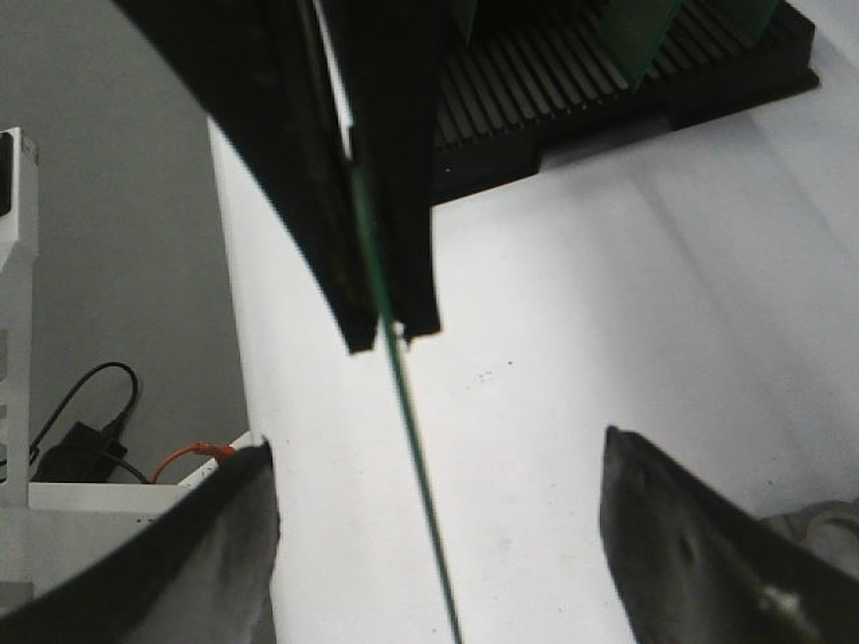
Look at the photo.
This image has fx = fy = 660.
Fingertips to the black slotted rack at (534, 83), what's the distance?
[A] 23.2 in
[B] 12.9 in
[B] 12.9 in
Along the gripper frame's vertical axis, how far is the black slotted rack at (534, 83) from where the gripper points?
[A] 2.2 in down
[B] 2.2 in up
[B] 2.2 in up
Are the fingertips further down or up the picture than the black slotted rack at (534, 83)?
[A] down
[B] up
[A] down
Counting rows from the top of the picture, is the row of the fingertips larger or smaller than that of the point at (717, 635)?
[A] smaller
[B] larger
[A] smaller
